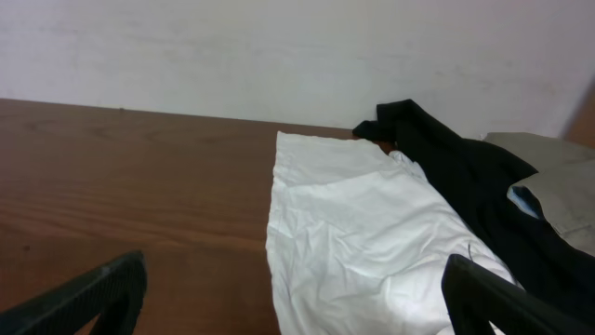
Could you estimate how far the black garment at pixel x=471, y=168 is from the camera? A rough figure will do.
42cm.
Could you estimate how far the fabric at pixel x=366, y=231 is from the camera? A rough figure will do.
35cm.
how far sideways is the fabric at pixel x=366, y=231 from the tool tip
A rough figure will do.
Right: 8cm.
